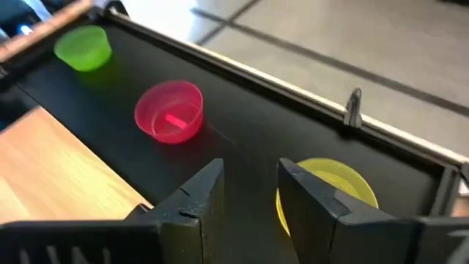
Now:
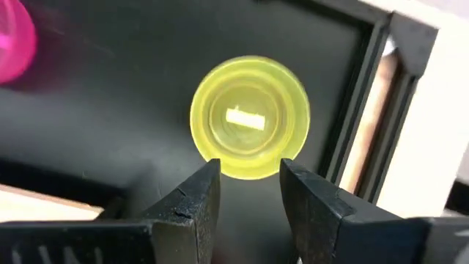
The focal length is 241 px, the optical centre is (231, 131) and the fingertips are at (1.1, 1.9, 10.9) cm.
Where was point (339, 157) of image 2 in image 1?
out of view
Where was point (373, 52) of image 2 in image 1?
[446, 192]
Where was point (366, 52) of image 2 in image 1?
[437, 190]
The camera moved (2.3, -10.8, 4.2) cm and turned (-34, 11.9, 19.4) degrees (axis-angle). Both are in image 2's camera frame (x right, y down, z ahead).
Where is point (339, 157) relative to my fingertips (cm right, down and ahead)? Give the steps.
Same point in image 1: out of view, so can't triangulate
Depth by eye ≈ 28.7 cm
Right of the camera = (x - centre x) × depth / focal length = (339 - 231) × 28.7 / 241 = 12.9 cm
Down from the camera = (y - centre y) × depth / focal length = (157 - 131) × 28.7 / 241 = 3.1 cm
From the fingertips = (right, down, depth) - fingertips = (12.9, 3.1, 28.7) - (1.1, 1.9, 10.9) = (11.8, 1.2, 17.8) cm
Between the fingers? no
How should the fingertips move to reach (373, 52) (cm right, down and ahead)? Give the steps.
Same point in image 1: (446, 192)
Lens distortion: small
Corrected for the turn = (446, 192) rotated by (34, -11.9, -19.4) degrees = (370, -18)
Parallax in y = -18 - 52 = -70 px
Pixels from centre = -18 - 131 = -149 px
Depth = (focal length × move down - pixels from centre × move ahead) / parallax = (241 × (-10.8) - (-149) × 4.2) / (-70) = (-2602.8 - (-625.8)) / (-70) = -1977 / (-70) = 28.2 cm
Right of the camera ≈ 16.8 cm
Down from the camera ≈ -9.3 cm
From the fingertips = (right, down, depth) - fingertips = (16.8, -9.3, 28.2) - (1.1, 1.9, 10.9) = (15.7, -11.2, 17.3) cm
Between the fingers? no
